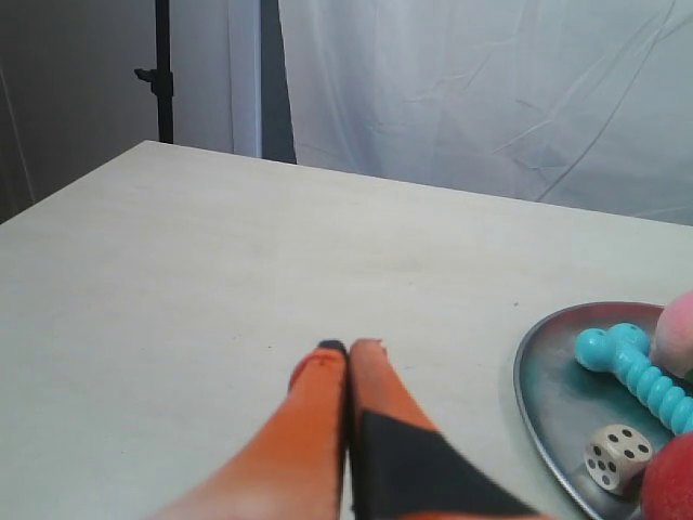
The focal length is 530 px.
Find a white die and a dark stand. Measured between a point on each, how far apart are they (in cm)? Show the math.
White die: pixel (617, 456), depth ~ 31.0 cm
Dark stand: pixel (164, 76), depth ~ 84.2 cm
Gap across the image ~ 58.0 cm
Depth gap = 84.2 - 31.0 = 53.2 cm
Straight-line distance = sqrt(gap across the image**2 + depth gap**2) = sqrt(58.0**2 + 53.2**2) = 78.7 cm
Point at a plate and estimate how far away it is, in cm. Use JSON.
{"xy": [547, 379], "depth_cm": 39.3}
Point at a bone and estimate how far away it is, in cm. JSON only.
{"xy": [639, 369], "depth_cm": 37.3}
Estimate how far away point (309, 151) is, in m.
0.95
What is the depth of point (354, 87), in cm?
84.0
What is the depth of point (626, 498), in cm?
30.9
